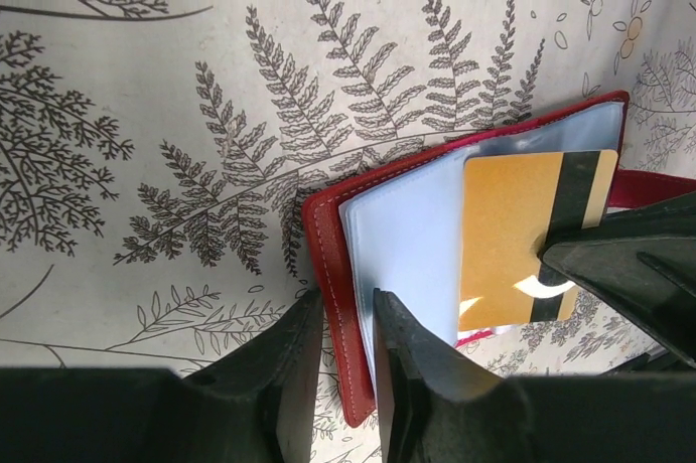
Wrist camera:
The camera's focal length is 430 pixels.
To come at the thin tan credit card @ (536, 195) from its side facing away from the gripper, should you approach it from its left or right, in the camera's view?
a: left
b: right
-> b
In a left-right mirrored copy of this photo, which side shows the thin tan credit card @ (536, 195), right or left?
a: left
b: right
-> a
